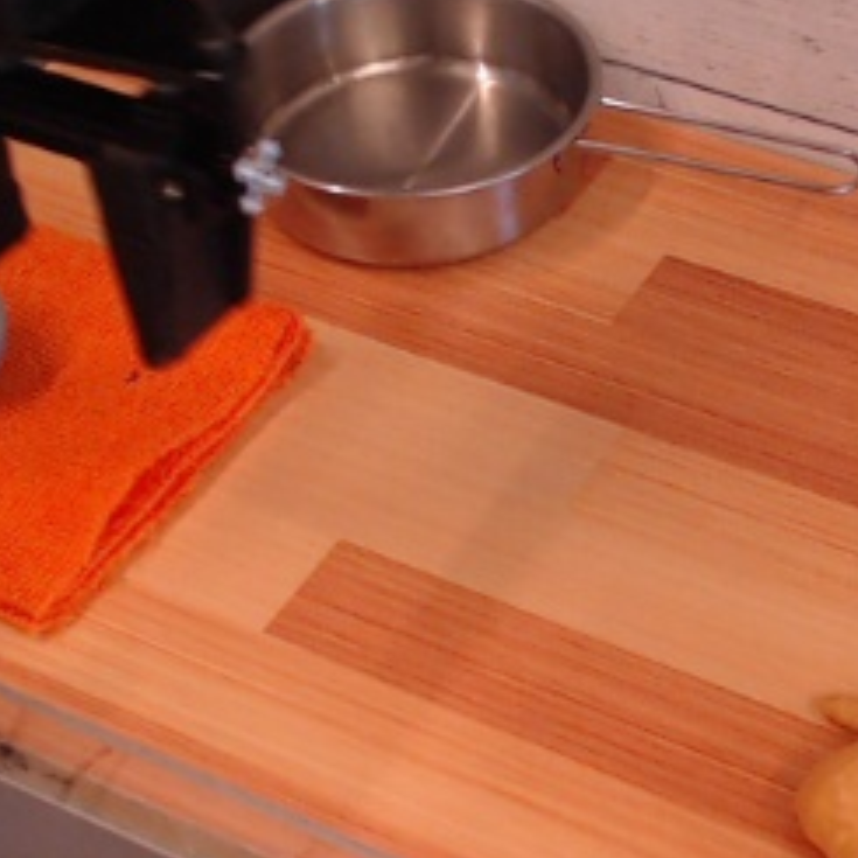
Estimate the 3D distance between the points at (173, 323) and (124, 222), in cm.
2.3
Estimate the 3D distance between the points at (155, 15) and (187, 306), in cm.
5.6
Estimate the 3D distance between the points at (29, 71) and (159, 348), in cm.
5.5
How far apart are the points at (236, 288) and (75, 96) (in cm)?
4.6
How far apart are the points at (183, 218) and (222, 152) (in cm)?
1.6
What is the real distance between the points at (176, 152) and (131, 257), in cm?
2.2
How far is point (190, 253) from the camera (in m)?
0.39
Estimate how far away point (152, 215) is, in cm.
36.3
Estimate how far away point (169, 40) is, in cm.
35.4
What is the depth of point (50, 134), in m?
0.38
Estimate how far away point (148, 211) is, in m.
0.36
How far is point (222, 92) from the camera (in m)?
0.36
